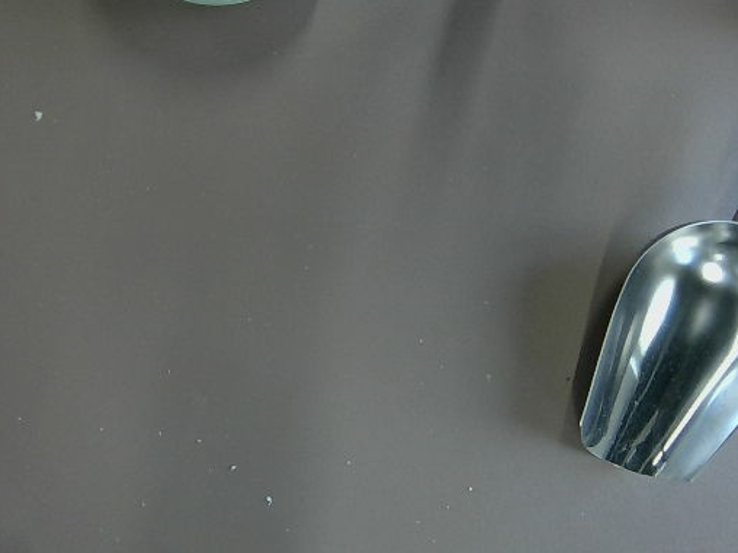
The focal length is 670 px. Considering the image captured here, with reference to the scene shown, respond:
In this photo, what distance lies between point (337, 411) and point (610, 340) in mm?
154

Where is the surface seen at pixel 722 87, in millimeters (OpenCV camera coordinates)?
(207, -111, 389)

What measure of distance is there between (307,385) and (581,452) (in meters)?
0.160

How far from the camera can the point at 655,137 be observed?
0.388 m

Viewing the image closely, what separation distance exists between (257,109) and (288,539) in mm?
244

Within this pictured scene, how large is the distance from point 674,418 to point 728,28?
0.229m

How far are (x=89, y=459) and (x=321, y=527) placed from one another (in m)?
0.136

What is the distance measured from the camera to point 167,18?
386 mm

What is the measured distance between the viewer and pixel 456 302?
38.5 centimetres

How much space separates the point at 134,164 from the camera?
38.4 centimetres

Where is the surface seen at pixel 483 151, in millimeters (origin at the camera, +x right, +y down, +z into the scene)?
(66, -72, 387)

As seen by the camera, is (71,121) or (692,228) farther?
(71,121)

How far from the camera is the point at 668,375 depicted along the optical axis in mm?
367

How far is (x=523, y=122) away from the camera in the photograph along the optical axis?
387 mm

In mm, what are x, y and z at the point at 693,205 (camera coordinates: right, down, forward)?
(188, -41, 387)

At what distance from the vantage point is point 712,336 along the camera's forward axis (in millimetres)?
364

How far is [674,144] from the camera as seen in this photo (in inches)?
15.26

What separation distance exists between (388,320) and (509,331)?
69mm

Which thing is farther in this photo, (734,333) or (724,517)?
(724,517)

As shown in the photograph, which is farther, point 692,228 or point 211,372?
point 211,372

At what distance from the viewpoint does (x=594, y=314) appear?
0.386m
